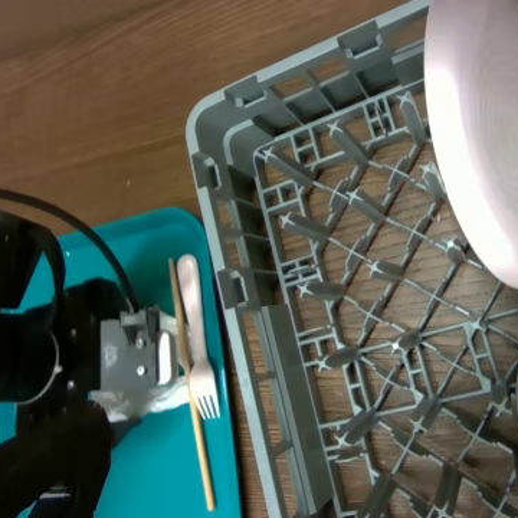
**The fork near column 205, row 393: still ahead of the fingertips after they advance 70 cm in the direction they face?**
No.

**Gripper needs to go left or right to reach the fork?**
Left.

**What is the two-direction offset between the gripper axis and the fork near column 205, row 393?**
Left 11.6 cm; down 22.5 cm.

